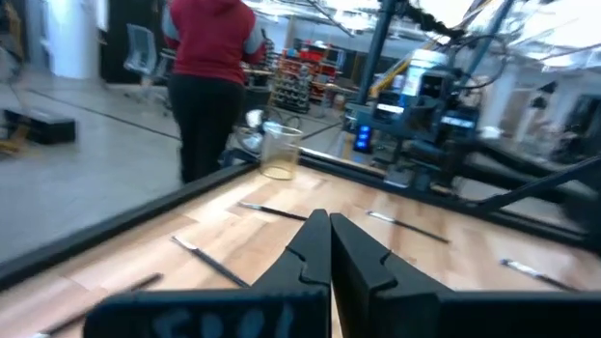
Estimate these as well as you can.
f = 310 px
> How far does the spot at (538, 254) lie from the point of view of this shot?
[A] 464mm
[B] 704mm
[A] 464mm
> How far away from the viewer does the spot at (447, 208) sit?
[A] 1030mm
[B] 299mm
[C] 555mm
[C] 555mm
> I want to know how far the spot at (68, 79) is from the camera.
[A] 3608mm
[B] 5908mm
[A] 3608mm
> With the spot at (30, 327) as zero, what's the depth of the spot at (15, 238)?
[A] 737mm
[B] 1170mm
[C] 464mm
[B] 1170mm
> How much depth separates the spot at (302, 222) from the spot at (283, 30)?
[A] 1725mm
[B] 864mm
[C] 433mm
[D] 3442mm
[D] 3442mm
